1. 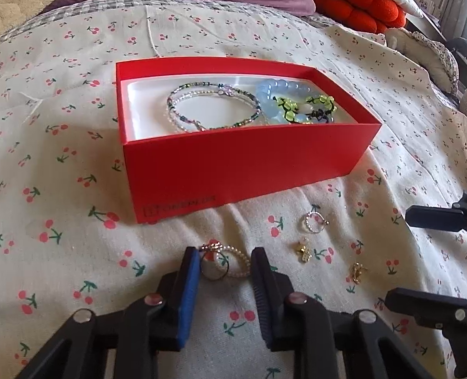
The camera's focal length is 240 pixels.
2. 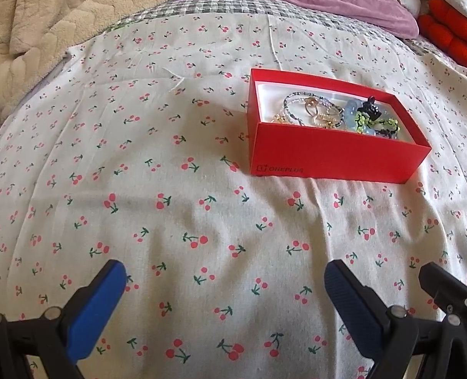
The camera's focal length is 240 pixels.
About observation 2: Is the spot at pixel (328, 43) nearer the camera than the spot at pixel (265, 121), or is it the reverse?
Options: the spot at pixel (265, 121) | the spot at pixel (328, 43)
the spot at pixel (265, 121)
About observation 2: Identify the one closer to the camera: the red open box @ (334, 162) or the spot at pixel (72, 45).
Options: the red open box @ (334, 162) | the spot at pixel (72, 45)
the red open box @ (334, 162)
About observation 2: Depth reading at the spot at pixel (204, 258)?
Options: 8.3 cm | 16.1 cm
16.1 cm
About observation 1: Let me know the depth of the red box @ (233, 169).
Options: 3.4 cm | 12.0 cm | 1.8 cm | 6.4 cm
12.0 cm
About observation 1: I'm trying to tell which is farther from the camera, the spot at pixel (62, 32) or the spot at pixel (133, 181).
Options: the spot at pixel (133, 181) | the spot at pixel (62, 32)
the spot at pixel (62, 32)
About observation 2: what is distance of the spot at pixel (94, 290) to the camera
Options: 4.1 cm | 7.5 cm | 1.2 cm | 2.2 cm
7.5 cm
